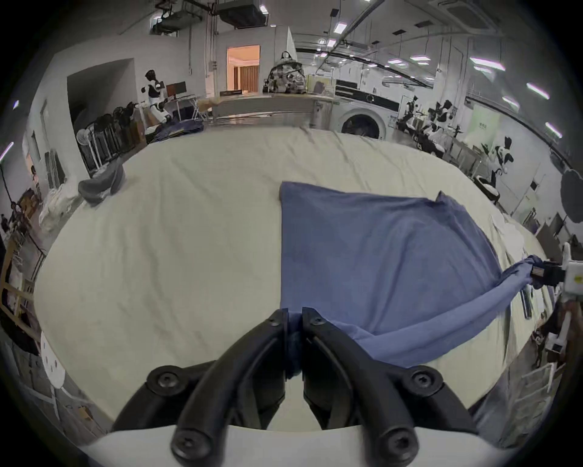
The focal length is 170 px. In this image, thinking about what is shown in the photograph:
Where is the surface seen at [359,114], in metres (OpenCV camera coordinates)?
(0.561, -0.983, 1.130)

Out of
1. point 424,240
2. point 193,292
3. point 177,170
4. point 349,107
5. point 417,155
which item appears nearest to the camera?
point 193,292

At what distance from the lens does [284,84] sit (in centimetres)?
88.0

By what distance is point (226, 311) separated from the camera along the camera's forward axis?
0.644ft

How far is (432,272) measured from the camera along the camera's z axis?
255 mm

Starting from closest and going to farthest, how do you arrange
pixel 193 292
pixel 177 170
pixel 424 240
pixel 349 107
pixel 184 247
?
pixel 193 292, pixel 184 247, pixel 424 240, pixel 177 170, pixel 349 107

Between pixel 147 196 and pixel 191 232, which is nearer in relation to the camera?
pixel 191 232

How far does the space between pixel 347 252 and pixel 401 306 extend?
0.123 m

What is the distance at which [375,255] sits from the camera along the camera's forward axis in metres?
0.272

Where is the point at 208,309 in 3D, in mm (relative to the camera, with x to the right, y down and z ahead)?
(-108, 98, 193)

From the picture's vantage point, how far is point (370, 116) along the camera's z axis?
1.130m

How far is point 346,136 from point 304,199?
64.0 centimetres

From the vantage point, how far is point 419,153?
775mm

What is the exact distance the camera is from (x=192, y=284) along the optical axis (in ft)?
0.693

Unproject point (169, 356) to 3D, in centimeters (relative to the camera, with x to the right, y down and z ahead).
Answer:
(-15.0, 15.0, 14.1)

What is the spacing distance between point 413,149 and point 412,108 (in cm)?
627.5

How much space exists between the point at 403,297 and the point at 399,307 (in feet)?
0.066

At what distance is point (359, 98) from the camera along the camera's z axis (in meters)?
1.026

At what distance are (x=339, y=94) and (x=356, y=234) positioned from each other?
133.1 centimetres

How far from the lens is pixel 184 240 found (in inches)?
10.13

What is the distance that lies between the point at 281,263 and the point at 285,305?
0.210 feet

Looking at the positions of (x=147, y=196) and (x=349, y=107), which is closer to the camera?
(x=147, y=196)

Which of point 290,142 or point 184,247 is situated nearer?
point 184,247
